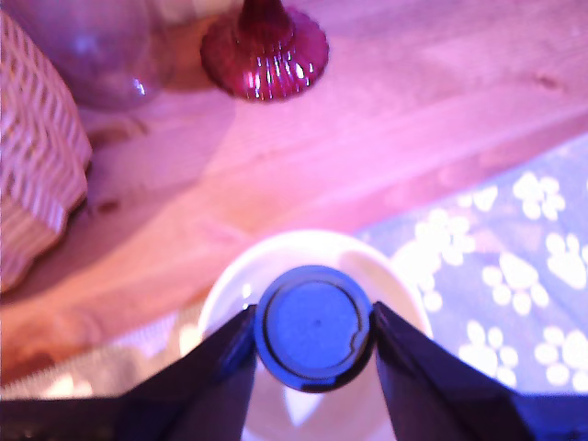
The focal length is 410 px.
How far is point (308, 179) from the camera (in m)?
0.262
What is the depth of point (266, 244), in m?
0.157
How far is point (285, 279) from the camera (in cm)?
12.4
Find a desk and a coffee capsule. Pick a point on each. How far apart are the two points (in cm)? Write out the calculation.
Desk: pixel (396, 120), depth ≈ 28.3 cm
Coffee capsule: pixel (313, 328), depth ≈ 11.8 cm
Offset in the image plane ≈ 11.9 cm
Depth offset = 28.3 − 11.8 = 16.5 cm
Total distance = √(offset in the image plane² + depth offset²) = √(11.9² + 16.5²) = 20.3 cm
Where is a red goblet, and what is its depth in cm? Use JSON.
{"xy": [264, 51], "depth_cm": 27.9}
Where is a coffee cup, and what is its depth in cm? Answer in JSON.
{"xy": [382, 275], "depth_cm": 15.7}
